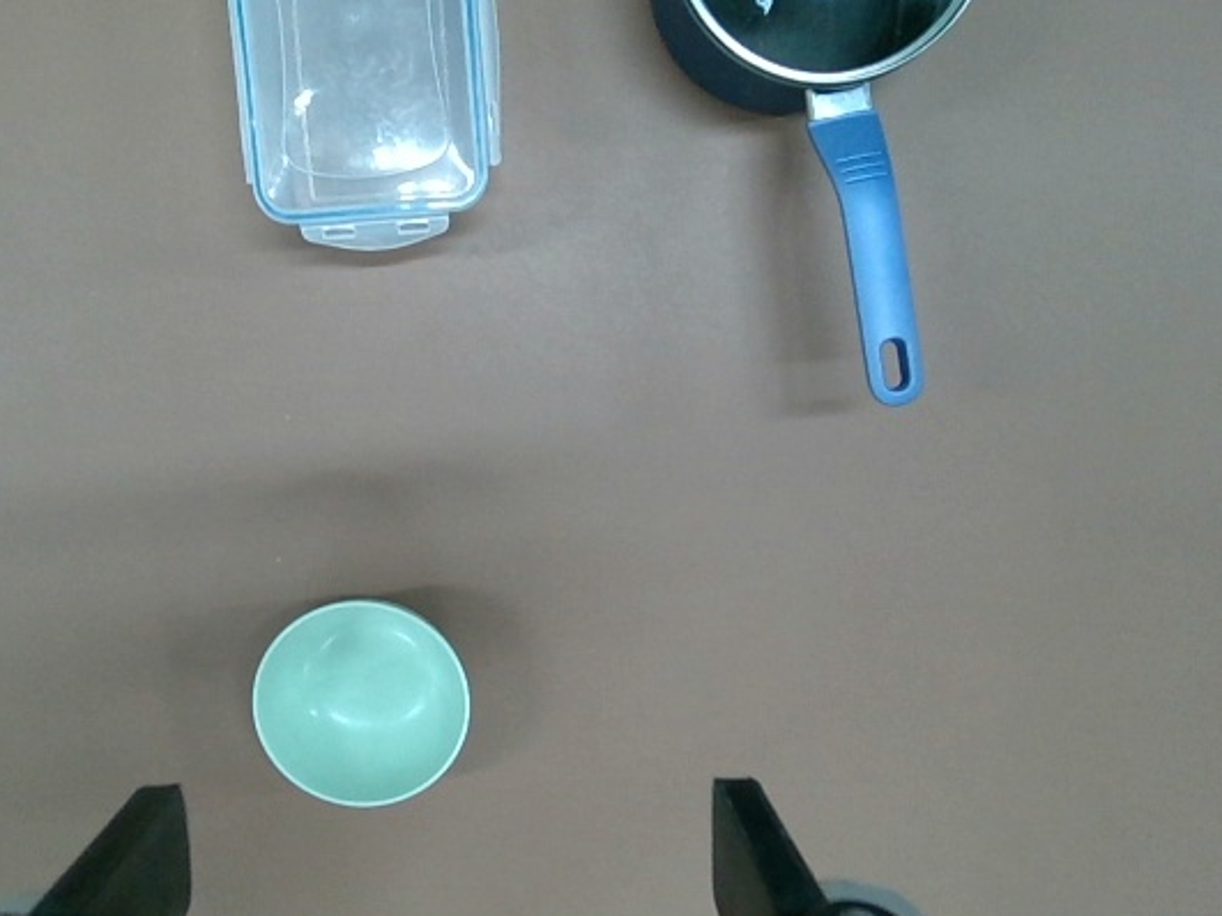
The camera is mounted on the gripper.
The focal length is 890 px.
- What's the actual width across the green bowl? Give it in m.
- around 0.136 metres
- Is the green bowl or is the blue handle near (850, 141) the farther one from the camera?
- the green bowl
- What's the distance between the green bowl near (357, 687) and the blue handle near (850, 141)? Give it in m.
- around 0.446 metres
